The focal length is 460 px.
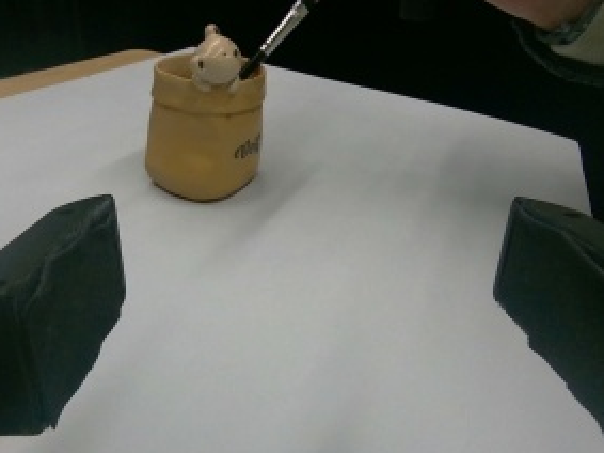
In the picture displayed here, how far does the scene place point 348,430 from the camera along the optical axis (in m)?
0.18

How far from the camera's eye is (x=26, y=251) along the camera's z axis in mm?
71

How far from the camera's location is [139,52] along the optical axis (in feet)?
2.21

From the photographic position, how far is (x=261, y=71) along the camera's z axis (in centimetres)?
31.0

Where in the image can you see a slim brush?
(280, 28)

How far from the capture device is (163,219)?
287 millimetres

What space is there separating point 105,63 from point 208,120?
43.1 cm

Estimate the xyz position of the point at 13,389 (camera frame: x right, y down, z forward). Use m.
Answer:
(-0.043, 0.024, 0.065)

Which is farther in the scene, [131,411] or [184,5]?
[184,5]

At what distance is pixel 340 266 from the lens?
273mm

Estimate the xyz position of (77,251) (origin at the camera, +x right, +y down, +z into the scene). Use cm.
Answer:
(-3.8, 0.4, 7.7)

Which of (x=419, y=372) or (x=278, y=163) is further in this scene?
(x=278, y=163)

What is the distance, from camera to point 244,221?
0.30 metres

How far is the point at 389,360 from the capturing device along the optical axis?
0.710 ft

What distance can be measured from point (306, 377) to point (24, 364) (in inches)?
5.92

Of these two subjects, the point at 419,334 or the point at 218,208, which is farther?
the point at 218,208

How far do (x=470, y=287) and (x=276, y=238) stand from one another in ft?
0.39

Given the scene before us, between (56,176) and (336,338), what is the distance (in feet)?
0.74
